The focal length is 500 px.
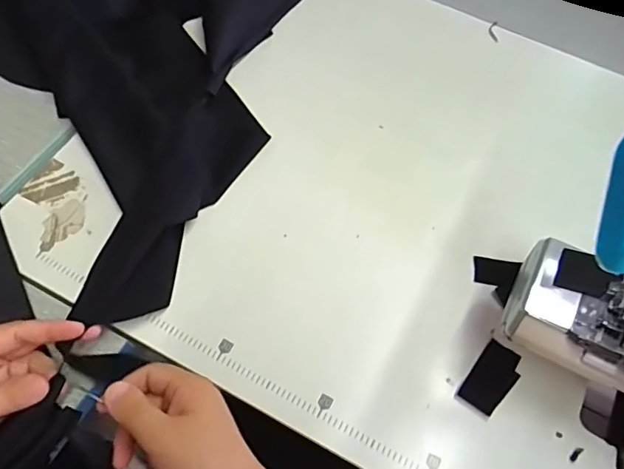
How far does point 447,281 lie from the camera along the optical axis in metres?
0.461

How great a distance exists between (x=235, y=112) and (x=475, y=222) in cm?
28.1

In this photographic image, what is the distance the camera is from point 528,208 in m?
0.490

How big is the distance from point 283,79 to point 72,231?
0.911ft

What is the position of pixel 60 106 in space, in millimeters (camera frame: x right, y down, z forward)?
(-276, -141, 570)

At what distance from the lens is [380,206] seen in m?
0.502

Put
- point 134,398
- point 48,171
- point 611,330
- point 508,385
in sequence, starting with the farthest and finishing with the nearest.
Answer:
point 48,171
point 508,385
point 134,398
point 611,330

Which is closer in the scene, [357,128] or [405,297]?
[405,297]

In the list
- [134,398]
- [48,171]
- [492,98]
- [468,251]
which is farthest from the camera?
[492,98]

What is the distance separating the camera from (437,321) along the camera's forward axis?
1.456 feet

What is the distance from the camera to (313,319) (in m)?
0.469

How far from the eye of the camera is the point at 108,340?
0.449 meters

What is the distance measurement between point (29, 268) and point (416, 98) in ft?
1.477

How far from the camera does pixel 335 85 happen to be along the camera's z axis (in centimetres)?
58.3

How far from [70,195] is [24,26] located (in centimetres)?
23.7

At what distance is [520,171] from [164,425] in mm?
415

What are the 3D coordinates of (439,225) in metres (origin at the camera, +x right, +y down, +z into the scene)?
(0.129, -0.009, 0.491)

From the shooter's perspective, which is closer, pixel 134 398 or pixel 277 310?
pixel 134 398

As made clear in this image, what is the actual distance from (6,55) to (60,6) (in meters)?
0.088

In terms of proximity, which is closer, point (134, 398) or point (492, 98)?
point (134, 398)

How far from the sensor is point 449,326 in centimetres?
44.1

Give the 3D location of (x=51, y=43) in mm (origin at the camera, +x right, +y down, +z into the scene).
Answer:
(-296, -218, 590)

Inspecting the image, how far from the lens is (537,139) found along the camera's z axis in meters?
0.531
